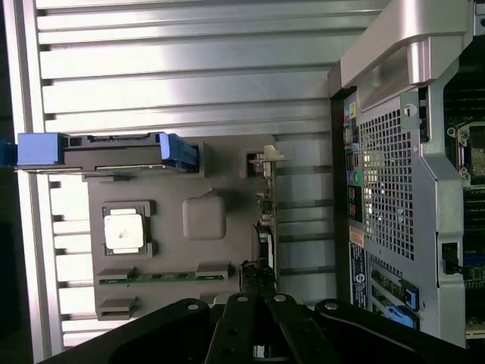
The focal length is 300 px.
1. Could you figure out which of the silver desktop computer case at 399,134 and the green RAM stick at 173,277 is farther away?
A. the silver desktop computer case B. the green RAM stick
B
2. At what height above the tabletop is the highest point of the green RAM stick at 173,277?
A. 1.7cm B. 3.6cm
B
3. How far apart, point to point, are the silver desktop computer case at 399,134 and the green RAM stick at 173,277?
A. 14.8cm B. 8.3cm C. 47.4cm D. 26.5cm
D
